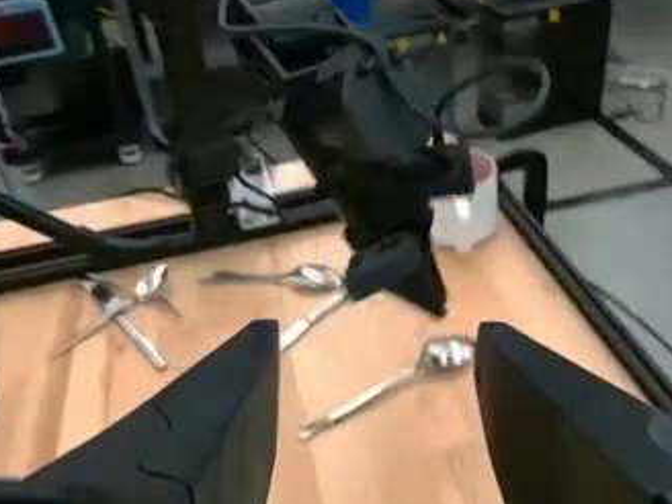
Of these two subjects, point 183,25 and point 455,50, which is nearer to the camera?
point 183,25

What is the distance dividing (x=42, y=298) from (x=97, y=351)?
144 millimetres

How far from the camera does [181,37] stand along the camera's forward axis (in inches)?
25.45

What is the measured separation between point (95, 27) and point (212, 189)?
7.141 feet

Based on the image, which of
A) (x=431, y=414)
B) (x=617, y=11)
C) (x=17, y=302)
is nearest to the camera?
(x=431, y=414)

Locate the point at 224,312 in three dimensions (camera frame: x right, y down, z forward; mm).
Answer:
(-128, 68, 756)

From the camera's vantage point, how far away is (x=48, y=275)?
2.749 ft

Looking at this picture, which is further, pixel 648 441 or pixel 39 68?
pixel 39 68

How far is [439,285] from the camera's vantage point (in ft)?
1.736

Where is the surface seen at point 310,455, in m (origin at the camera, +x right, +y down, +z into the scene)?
(-0.023, 0.178, 0.588)

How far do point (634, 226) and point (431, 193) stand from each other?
1.966 meters

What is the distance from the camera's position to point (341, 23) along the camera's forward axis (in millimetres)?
481

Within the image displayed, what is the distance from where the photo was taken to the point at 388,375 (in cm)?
65.2

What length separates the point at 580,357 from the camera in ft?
2.109

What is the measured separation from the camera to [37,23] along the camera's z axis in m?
2.518

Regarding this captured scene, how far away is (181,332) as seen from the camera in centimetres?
73.9

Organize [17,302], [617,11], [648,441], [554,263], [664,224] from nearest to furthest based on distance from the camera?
[648,441] < [554,263] < [17,302] < [664,224] < [617,11]

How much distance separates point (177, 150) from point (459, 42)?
2238 millimetres

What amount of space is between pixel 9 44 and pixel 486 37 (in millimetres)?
1902

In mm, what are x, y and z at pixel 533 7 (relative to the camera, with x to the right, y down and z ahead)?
(761, -948, 2553)

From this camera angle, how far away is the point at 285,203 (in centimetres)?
89.4

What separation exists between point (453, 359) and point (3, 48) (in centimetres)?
253.6

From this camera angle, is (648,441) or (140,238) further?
(140,238)
